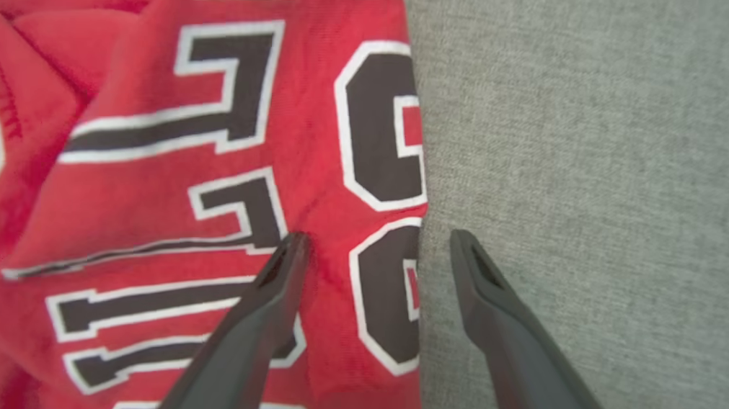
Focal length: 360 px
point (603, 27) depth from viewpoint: 110 mm
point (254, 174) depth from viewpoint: 100 mm
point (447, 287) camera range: 106 mm
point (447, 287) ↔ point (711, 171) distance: 84 mm
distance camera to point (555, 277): 103 mm
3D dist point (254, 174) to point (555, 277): 91 mm
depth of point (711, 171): 101 mm
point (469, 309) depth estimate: 85 mm
